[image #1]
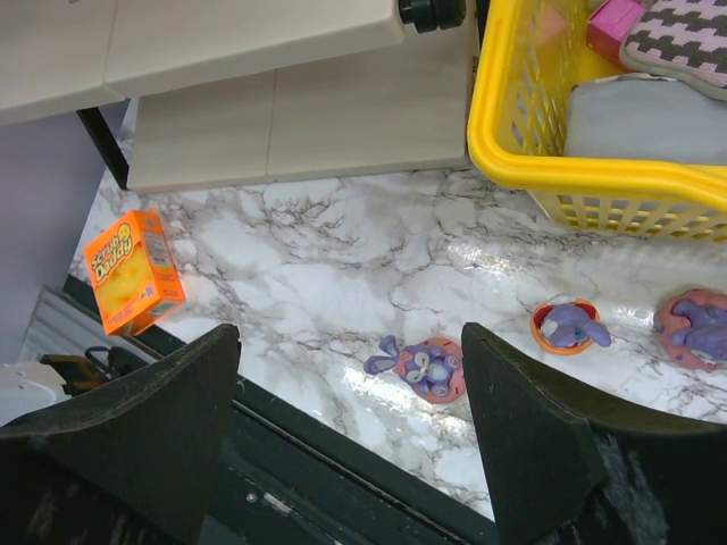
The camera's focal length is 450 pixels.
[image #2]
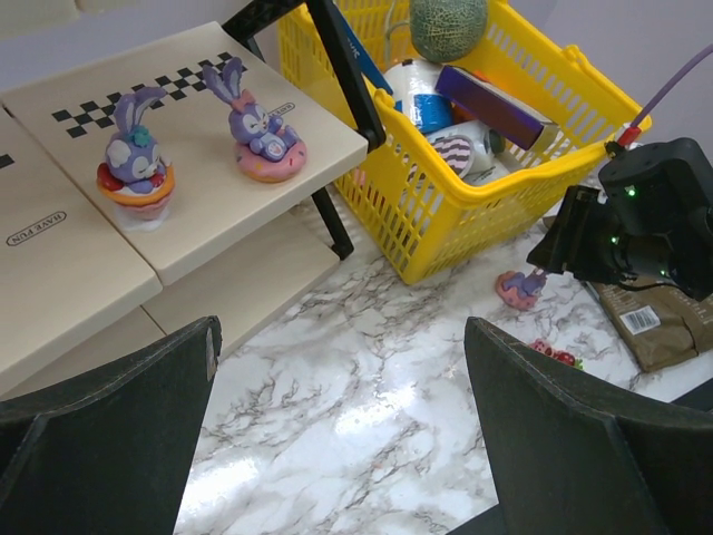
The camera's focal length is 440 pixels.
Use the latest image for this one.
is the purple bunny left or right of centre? Left.
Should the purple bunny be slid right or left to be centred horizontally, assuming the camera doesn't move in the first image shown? Left.
